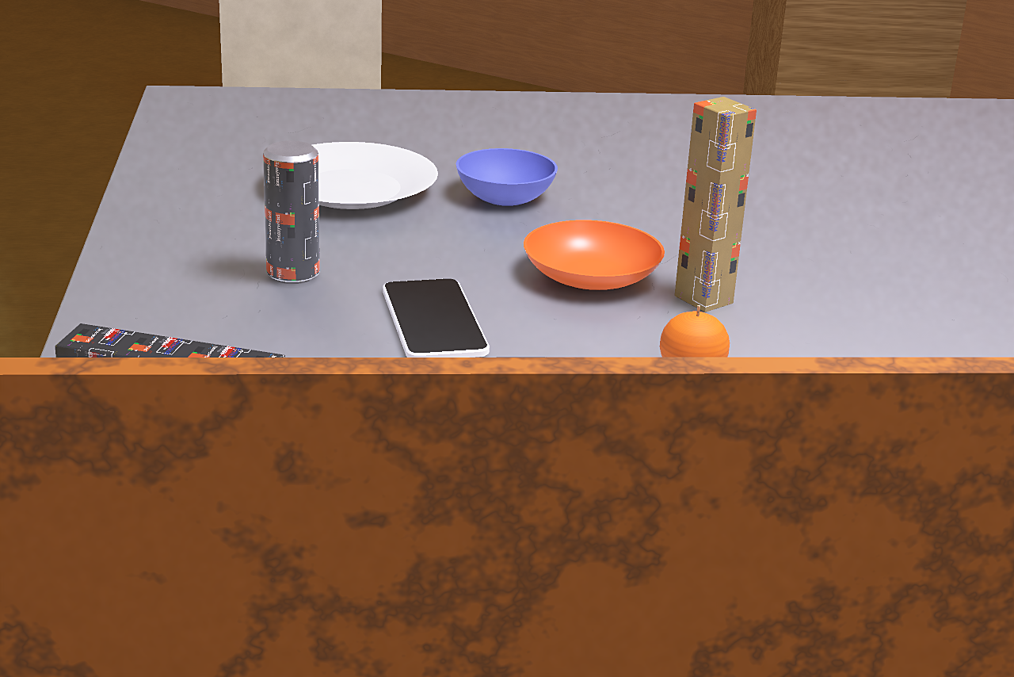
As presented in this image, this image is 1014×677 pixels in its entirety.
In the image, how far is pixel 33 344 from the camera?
3.10 m

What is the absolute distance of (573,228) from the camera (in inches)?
64.61

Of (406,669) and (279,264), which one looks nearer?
(406,669)

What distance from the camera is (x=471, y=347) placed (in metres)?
1.42

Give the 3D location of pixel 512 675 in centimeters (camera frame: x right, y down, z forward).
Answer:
(0.4, 20.9, 96.3)

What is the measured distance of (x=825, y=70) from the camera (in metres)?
4.08

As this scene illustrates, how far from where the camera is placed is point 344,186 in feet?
5.83

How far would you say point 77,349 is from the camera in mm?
1324

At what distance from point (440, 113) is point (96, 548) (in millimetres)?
1223

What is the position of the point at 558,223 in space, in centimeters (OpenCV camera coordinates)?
(5.4, -12.1, 163.5)

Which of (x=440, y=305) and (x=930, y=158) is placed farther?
(x=930, y=158)

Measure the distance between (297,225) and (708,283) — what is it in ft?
1.33

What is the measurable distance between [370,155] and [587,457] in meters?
1.01

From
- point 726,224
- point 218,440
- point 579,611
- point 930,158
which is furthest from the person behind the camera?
point 930,158

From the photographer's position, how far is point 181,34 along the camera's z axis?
16.672 ft

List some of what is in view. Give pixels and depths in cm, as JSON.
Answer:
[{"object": "plate", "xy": [370, 174], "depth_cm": 181.5}, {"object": "phone", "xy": [435, 319], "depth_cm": 147.2}]

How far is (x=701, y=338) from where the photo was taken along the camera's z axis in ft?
4.50

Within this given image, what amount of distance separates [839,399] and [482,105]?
1.25m
